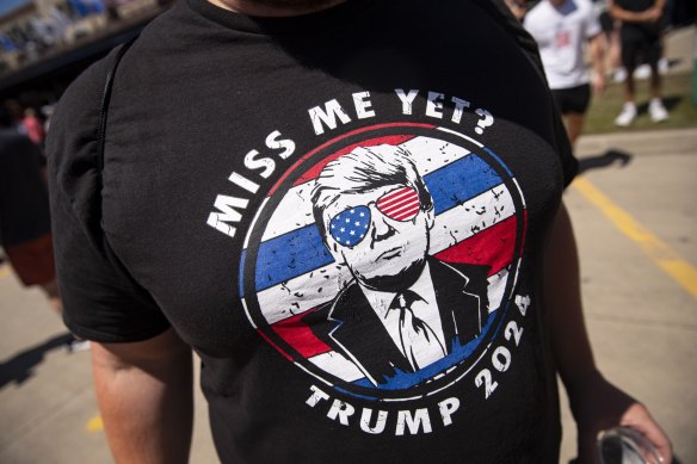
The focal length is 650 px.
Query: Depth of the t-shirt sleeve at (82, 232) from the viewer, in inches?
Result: 24.5
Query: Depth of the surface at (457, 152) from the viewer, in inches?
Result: 24.1
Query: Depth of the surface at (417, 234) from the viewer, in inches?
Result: 23.8
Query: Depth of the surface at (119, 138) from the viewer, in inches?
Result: 23.7
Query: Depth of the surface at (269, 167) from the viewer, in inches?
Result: 22.9
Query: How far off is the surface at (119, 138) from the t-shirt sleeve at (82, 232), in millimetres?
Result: 98
